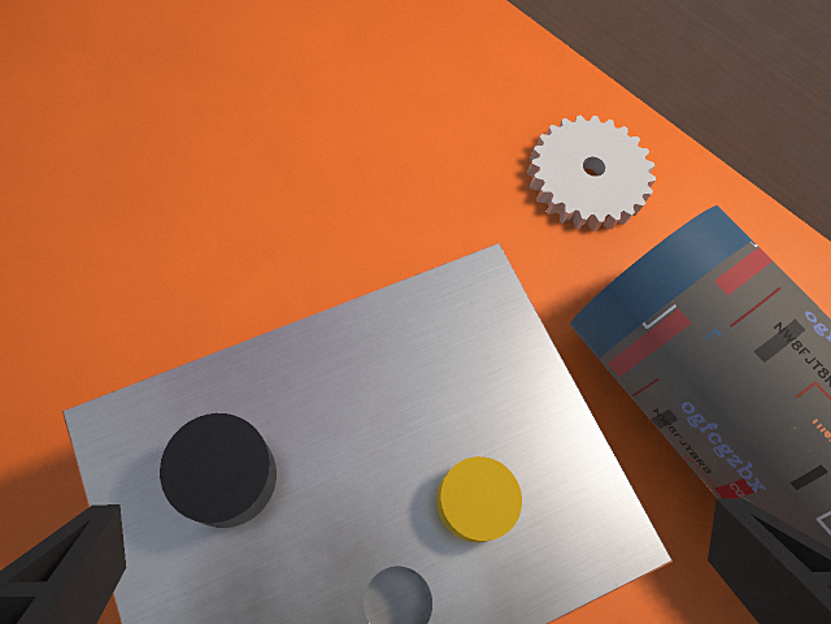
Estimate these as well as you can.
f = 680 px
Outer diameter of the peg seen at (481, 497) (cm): 2.0
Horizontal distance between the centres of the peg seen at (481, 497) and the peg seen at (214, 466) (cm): 6.5
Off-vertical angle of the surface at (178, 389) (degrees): 90
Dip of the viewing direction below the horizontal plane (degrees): 68
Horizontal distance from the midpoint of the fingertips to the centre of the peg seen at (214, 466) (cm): 4.7
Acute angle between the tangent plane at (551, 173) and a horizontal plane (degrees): 0
